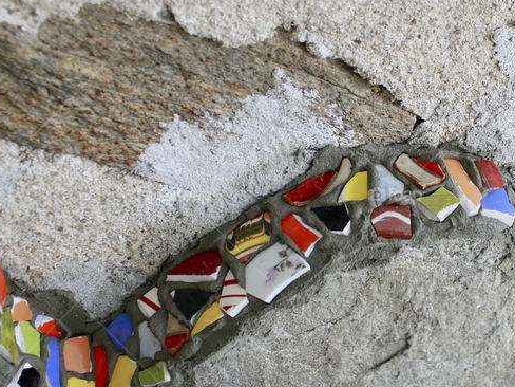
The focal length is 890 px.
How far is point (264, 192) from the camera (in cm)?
68.3
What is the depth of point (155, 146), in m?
0.633
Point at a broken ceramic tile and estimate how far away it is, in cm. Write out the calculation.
Location: (319, 185)
Edges: (287, 202), (351, 167)
Apparent size = √((351 - 287)² + (202 - 167)²) = 73 px
True size ≈ 5.5 cm
Distance = focal length · true size / apparent size = 890 · 5.5 / 73 = 67.1 cm
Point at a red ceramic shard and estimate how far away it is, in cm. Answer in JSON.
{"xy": [99, 373], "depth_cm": 70.9}
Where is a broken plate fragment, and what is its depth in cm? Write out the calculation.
Location: (273, 272)
Edges: (246, 289), (300, 256)
Apparent size = √((300 - 246)² + (289 - 256)²) = 63 px
True size ≈ 4.7 cm
Distance = focal length · true size / apparent size = 890 · 4.7 / 63 = 66.4 cm
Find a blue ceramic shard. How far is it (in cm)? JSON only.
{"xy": [53, 367], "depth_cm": 69.4}
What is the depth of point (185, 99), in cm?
61.5
